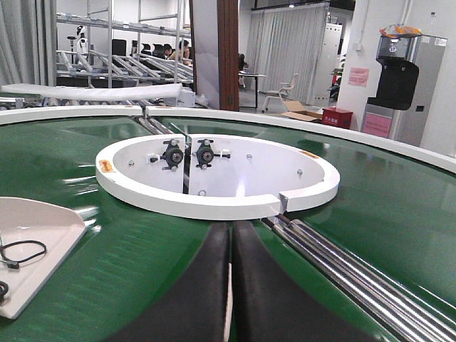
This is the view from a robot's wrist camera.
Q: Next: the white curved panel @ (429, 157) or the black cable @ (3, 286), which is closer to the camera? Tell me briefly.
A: That's the black cable.
